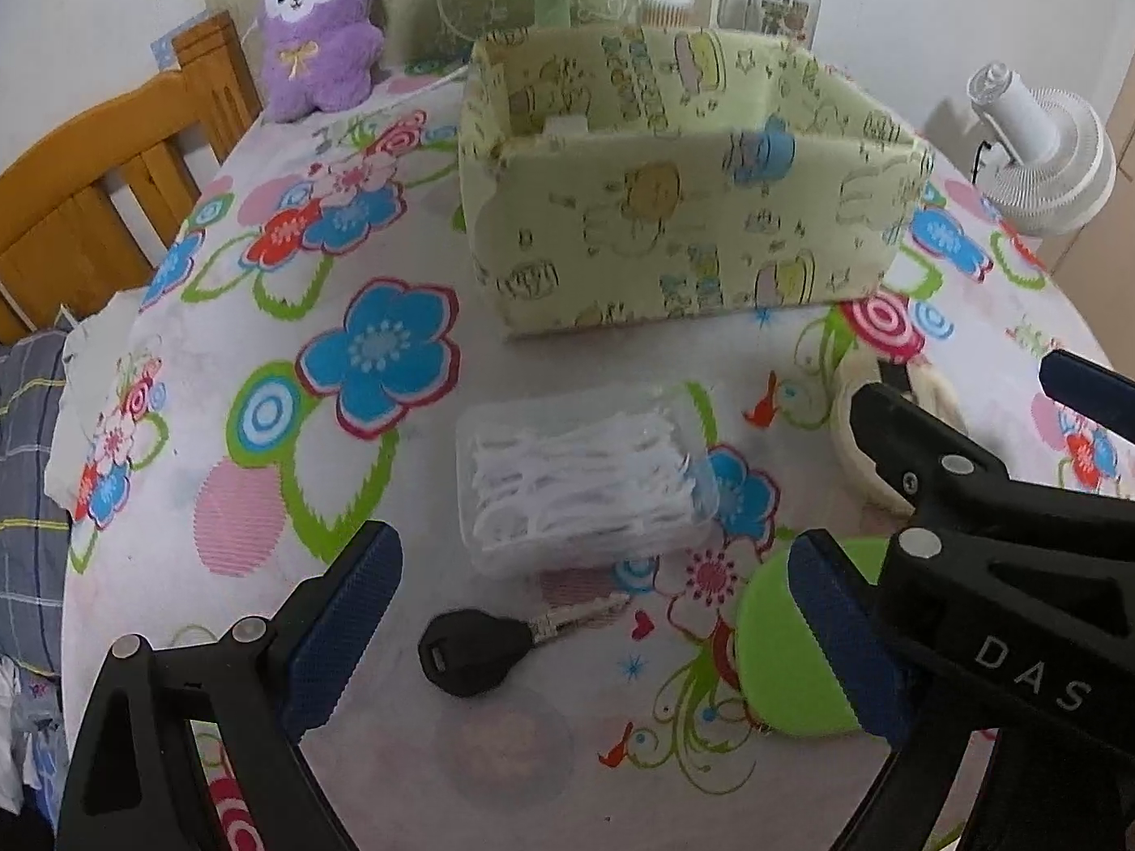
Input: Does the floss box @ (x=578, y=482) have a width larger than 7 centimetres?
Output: Yes
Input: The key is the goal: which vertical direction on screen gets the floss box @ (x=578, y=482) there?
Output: Down
